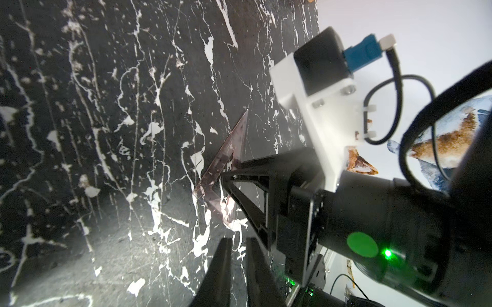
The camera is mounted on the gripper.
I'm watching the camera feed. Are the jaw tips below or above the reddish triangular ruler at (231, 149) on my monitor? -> below
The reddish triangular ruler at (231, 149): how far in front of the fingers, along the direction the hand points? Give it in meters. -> approx. 0.117 meters
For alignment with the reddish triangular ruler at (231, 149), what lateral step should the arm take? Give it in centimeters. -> left 1.0 centimeters
